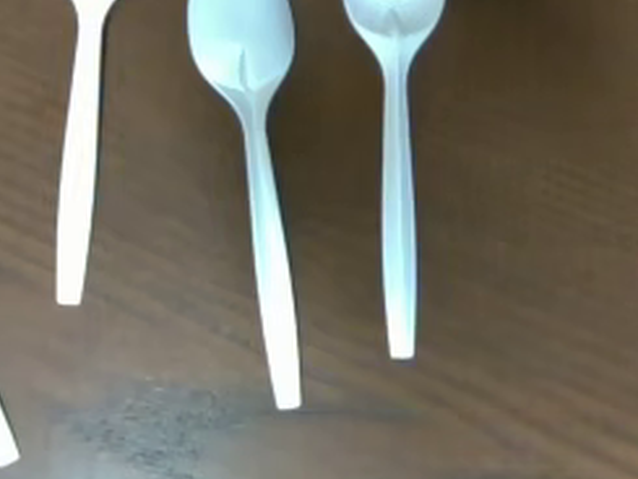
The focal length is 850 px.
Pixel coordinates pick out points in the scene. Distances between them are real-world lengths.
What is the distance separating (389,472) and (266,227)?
3.70 inches

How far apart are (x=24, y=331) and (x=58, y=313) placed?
0.043ft

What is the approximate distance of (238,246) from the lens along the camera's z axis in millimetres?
295

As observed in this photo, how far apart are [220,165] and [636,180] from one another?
0.149m

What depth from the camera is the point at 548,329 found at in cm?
30.0

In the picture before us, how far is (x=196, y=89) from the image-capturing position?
297mm

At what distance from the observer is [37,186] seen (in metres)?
0.292

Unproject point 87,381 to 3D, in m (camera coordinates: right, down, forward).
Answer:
(-0.079, 0.048, 0.289)

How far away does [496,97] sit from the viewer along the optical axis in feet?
0.999

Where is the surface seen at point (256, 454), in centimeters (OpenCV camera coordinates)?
(-2.2, 7.3, 29.1)

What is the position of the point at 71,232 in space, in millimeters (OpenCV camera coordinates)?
(-86, -2, 291)

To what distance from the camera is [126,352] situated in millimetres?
290

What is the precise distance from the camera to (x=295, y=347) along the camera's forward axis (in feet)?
0.964

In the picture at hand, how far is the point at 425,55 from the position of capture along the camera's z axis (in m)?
0.304

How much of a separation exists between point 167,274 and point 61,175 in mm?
51

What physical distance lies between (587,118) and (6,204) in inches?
8.19

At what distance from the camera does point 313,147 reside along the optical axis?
0.299 m

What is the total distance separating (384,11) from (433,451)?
154 millimetres
